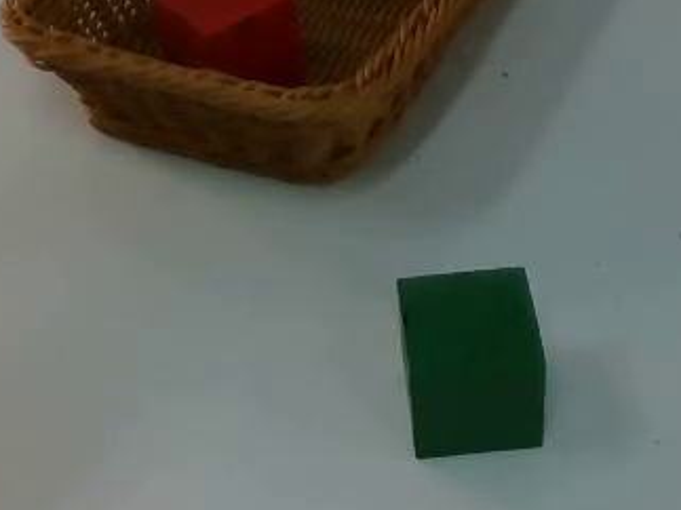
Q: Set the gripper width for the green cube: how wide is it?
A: Around 4.9 cm, I'd say.
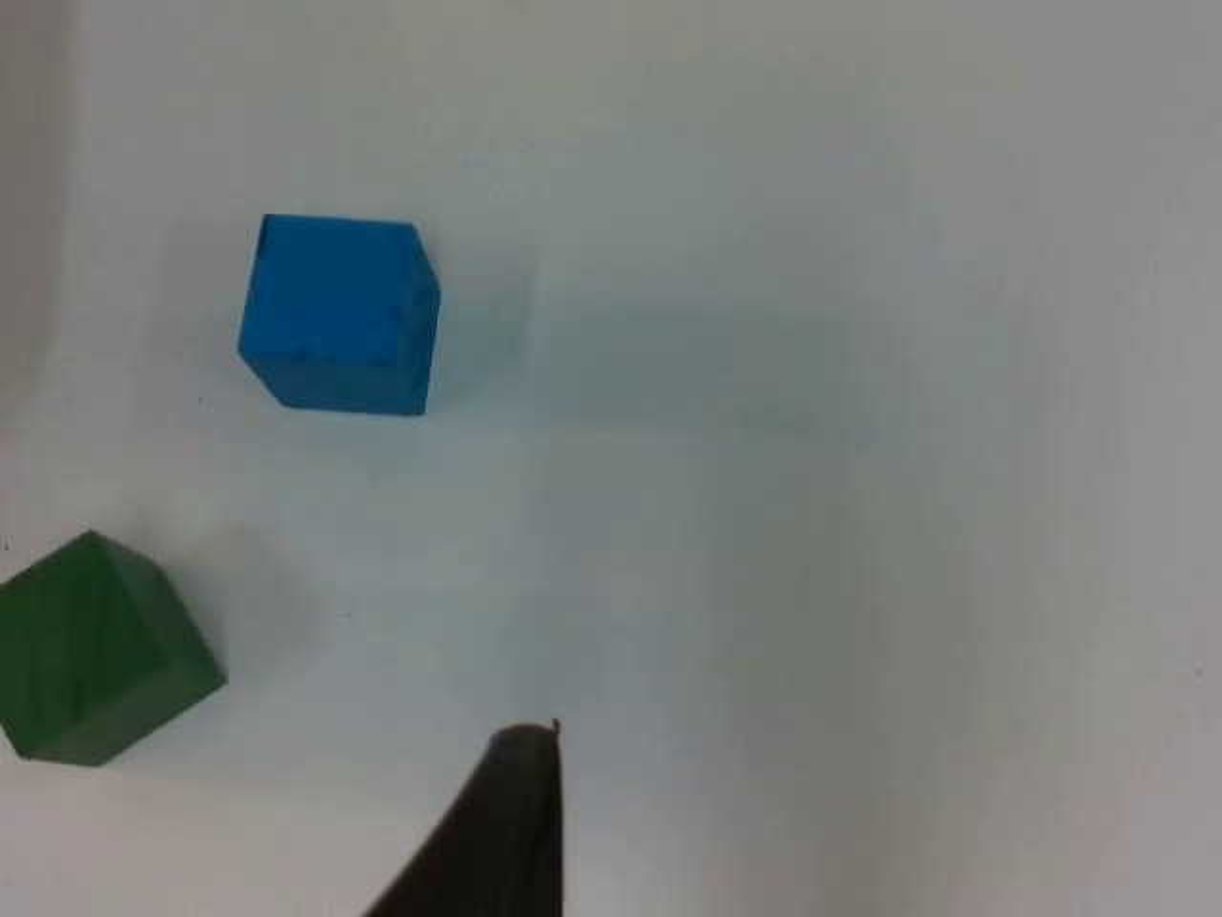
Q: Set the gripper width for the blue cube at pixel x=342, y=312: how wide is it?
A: Around 6.5 cm, I'd say.
